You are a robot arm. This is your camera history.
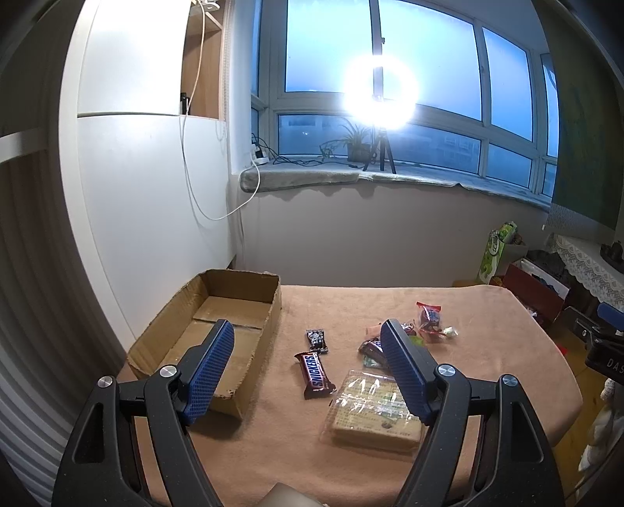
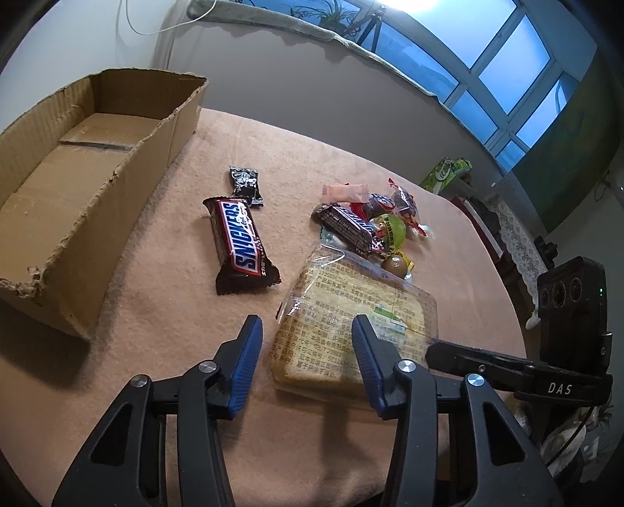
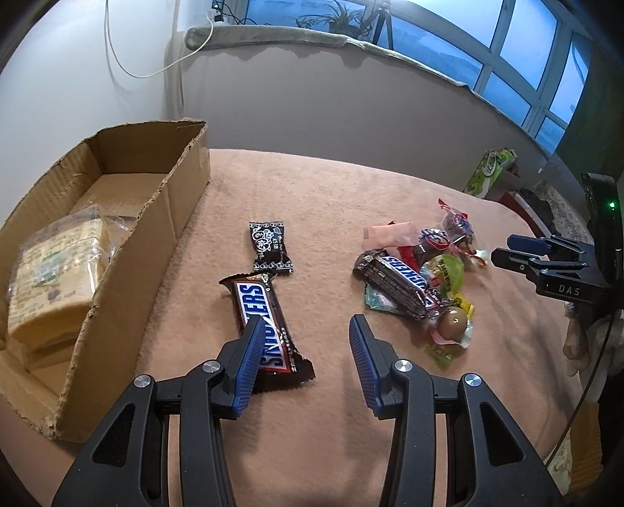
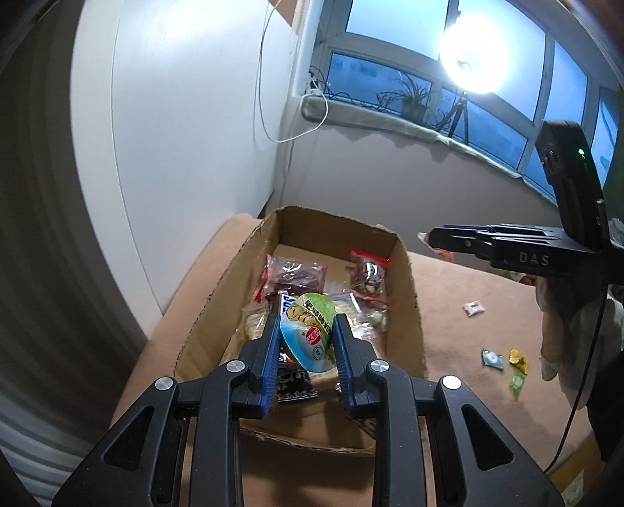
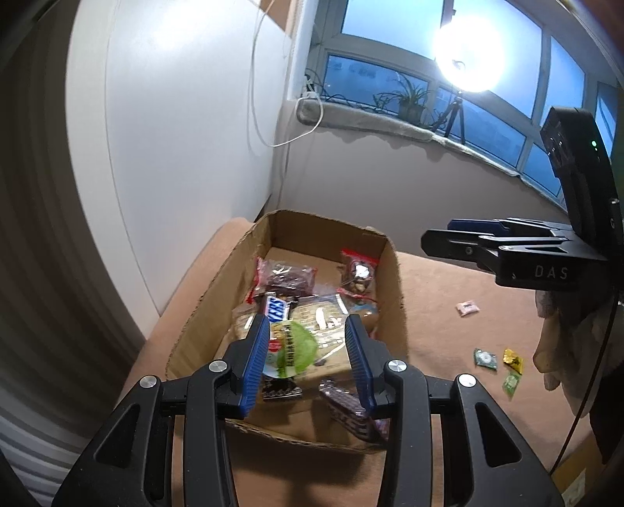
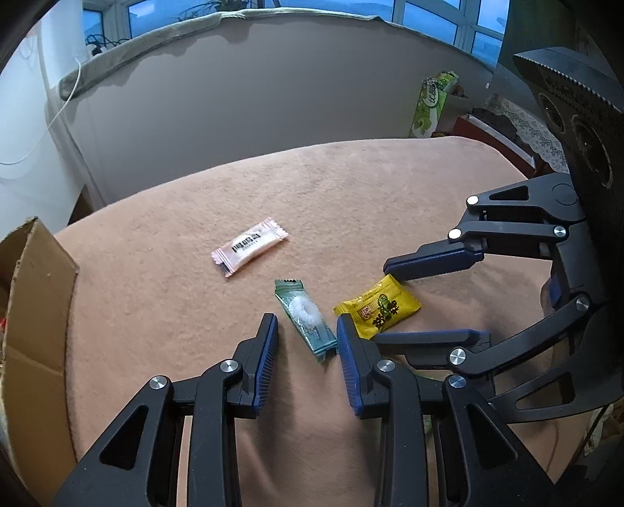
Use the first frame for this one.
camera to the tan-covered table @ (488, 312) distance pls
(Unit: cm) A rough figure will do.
41 cm
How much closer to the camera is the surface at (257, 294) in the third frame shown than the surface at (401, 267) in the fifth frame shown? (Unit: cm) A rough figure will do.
22 cm
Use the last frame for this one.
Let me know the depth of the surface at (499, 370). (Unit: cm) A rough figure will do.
6 cm
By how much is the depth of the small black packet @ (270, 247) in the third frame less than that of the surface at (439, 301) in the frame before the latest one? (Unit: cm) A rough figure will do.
14 cm
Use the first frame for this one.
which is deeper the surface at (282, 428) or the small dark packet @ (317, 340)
the small dark packet @ (317, 340)
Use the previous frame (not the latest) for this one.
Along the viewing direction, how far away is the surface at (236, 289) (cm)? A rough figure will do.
25 cm
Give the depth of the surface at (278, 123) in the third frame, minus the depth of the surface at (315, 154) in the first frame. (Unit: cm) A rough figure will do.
-75 cm
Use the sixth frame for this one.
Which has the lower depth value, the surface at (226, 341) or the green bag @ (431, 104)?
the surface at (226, 341)
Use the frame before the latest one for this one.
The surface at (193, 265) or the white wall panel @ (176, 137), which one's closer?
the white wall panel @ (176, 137)
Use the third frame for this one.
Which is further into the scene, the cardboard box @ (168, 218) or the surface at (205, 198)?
the surface at (205, 198)
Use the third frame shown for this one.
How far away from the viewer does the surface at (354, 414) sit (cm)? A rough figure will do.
12 cm
